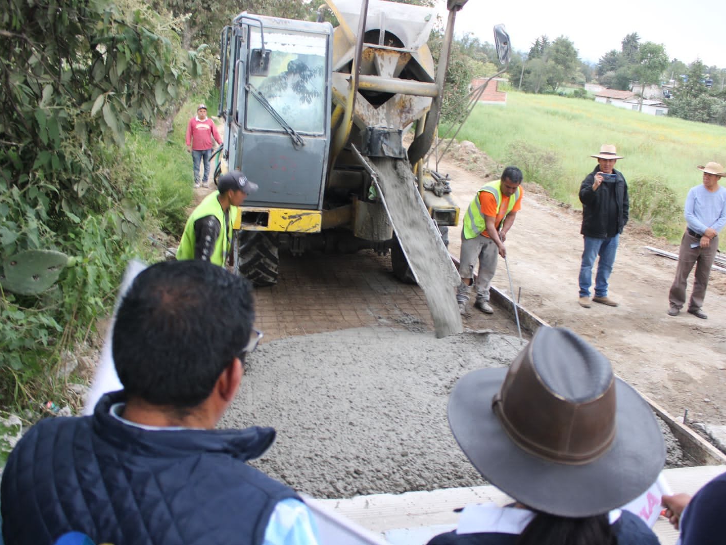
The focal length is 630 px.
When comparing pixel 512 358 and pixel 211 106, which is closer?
pixel 512 358

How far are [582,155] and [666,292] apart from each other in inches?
517

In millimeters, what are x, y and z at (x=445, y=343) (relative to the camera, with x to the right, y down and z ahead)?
(677, 578, 5180)

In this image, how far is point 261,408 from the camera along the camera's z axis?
12.9 ft

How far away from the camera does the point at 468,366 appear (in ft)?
15.5

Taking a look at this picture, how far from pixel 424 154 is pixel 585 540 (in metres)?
5.70

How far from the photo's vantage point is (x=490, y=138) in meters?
22.3

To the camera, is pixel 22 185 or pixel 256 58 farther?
pixel 256 58

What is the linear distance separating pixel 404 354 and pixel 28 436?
150 inches

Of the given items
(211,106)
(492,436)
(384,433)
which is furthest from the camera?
(211,106)

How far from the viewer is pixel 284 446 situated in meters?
3.55

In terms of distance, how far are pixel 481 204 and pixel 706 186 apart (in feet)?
8.71

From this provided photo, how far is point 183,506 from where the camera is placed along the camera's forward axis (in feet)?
3.42

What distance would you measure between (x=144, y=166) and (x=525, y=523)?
664 centimetres

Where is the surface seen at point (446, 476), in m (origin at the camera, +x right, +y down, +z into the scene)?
(0.45, 1.10, 3.41)

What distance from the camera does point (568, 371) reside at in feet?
4.10

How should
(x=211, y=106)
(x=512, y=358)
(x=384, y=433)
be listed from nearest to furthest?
(x=384, y=433), (x=512, y=358), (x=211, y=106)

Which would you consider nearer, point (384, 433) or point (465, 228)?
point (384, 433)

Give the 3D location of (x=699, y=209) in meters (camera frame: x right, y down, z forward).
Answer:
(3.62, -0.67, 6.79)

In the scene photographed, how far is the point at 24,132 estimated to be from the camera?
3640 mm

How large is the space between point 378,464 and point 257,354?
1.64m

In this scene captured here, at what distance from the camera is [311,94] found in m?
5.95

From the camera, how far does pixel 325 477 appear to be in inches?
131
